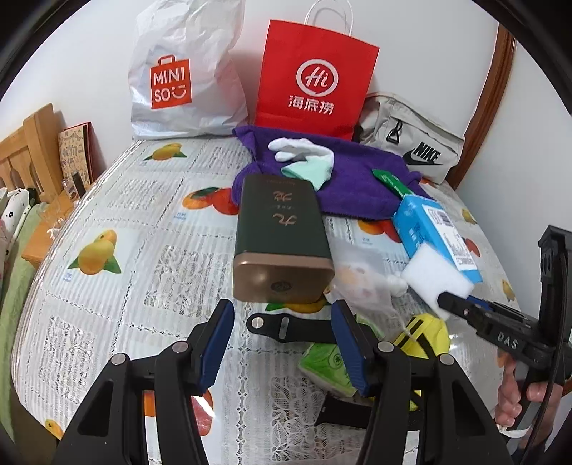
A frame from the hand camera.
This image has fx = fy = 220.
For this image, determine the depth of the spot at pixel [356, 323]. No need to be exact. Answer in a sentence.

From the lens, the spot at pixel [356, 323] is about 0.09 meters away.

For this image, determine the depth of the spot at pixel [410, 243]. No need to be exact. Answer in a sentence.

From the lens, the spot at pixel [410, 243] is about 0.27 meters away.

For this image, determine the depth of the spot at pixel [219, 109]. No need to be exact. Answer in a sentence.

From the lens, the spot at pixel [219, 109] is about 0.34 meters away.

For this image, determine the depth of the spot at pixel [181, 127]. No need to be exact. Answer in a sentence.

From the lens, the spot at pixel [181, 127] is about 0.35 meters away.

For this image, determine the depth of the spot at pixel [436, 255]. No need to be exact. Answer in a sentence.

From the lens, the spot at pixel [436, 255] is about 0.20 meters away.

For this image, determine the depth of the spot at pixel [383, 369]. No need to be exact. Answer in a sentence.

From the lens, the spot at pixel [383, 369] is about 0.07 meters away.

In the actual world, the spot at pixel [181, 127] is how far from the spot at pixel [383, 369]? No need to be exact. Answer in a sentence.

A string stretched from the spot at pixel [181, 127] to the spot at pixel [383, 369] would measure 0.46 meters.

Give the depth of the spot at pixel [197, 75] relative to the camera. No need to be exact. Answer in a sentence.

Looking through the camera, the spot at pixel [197, 75] is about 0.26 meters away.

